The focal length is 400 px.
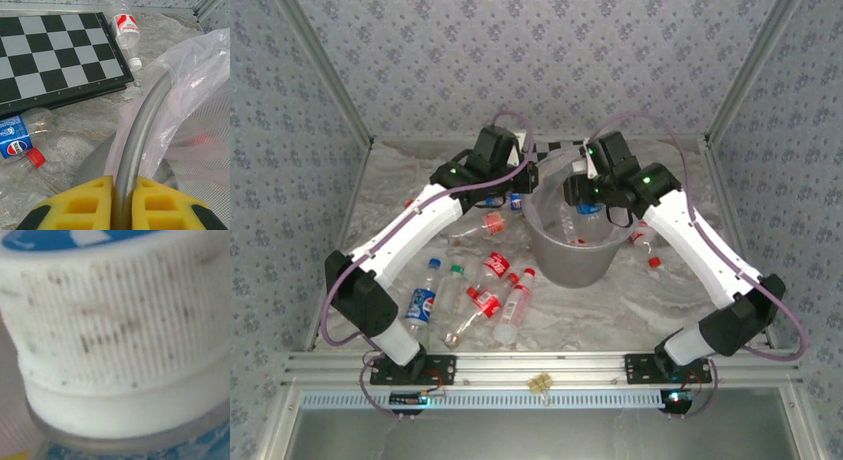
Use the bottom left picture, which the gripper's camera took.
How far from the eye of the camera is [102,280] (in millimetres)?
50

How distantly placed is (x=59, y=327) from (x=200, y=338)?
0.02 meters

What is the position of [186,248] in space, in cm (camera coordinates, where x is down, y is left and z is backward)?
(-1.3, -0.9, -5.1)

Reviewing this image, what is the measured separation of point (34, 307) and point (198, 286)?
0.073ft

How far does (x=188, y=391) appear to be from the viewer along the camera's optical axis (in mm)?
57

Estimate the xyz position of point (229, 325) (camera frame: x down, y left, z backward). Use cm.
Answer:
(-0.3, -1.7, -5.8)

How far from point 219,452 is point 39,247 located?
40 mm

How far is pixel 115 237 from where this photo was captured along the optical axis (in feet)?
0.17

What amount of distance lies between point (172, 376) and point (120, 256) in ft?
0.06

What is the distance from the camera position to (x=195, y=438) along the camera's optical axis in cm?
6.0

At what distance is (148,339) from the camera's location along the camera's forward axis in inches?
2.10

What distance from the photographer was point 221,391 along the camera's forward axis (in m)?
0.06

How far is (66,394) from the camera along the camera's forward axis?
60 mm

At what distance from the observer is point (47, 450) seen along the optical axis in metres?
0.07

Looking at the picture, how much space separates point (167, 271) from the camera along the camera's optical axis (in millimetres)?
51

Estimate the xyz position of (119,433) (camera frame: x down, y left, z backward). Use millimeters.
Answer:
(13, -1, -59)
